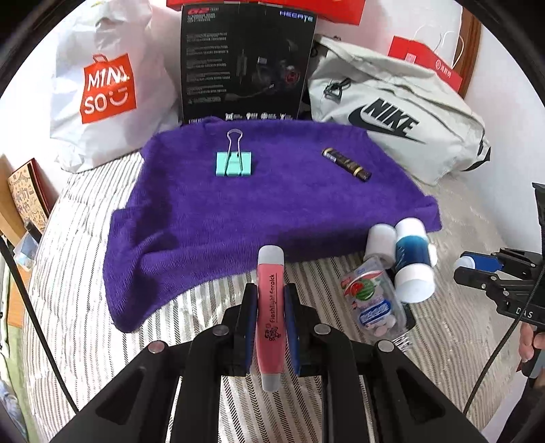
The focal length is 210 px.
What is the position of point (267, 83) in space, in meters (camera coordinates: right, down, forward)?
(-0.003, -0.256, 0.284)

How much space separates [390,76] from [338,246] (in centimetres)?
35.2

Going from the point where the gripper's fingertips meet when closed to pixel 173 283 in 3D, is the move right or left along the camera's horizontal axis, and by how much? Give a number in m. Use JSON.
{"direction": "left", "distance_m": 0.074}

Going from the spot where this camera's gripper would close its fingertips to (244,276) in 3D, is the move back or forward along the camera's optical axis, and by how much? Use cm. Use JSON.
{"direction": "forward", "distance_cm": 4.1}

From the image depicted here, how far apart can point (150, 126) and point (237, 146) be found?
14.6cm

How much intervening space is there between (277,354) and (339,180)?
227 mm

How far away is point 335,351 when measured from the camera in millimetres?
63

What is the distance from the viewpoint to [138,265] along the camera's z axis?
0.124m

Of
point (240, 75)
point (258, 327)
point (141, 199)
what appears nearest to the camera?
point (258, 327)

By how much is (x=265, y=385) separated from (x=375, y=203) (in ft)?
0.772

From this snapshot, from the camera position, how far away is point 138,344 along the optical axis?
12.4 cm

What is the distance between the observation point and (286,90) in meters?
0.300

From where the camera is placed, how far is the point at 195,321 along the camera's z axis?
0.144m

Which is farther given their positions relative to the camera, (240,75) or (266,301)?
(240,75)

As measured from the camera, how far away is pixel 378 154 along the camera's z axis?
0.280 meters

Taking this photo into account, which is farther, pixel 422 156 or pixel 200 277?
pixel 422 156

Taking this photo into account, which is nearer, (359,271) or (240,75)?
(359,271)

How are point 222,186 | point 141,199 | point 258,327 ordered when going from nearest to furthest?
point 258,327 → point 141,199 → point 222,186

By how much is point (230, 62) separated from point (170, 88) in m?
0.103

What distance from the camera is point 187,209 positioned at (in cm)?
20.2

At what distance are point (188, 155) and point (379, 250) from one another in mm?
250

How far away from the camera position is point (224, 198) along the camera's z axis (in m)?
0.216

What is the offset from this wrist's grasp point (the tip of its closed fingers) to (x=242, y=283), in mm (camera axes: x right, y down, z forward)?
(-22, 3, 38)

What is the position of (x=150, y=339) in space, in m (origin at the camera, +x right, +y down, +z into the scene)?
(-0.093, 0.080, 0.129)

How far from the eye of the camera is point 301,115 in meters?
0.393

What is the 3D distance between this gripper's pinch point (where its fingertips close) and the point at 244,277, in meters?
0.046

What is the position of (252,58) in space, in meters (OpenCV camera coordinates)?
(-0.026, -0.280, 0.240)
